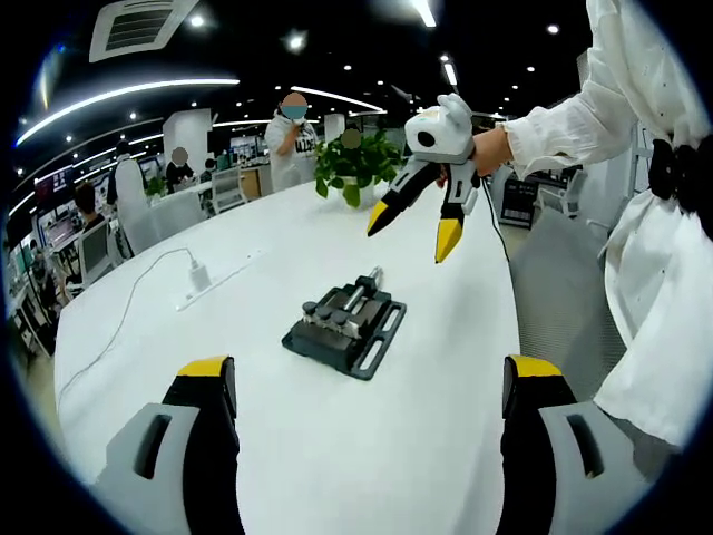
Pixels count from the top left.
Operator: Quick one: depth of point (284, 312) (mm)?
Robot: That's 368 millimetres.
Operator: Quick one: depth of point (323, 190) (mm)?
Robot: That's 826 millimetres.
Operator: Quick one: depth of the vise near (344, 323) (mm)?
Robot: That's 273 millimetres.
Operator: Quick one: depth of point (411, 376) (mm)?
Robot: That's 255 millimetres.
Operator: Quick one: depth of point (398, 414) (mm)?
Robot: That's 210 millimetres.
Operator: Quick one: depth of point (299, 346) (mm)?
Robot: That's 279 millimetres.
